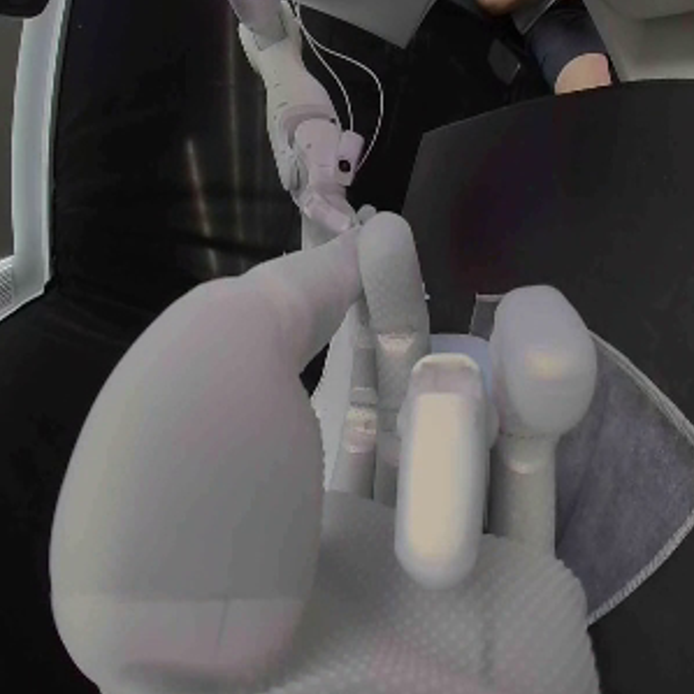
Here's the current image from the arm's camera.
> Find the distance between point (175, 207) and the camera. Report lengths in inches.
42.8
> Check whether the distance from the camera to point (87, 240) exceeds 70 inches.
No.
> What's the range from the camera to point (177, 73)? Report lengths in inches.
35.1
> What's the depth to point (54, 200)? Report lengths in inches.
40.0
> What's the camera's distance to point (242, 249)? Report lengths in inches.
45.9
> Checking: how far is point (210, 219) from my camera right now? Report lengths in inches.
43.8
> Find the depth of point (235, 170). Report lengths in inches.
41.2
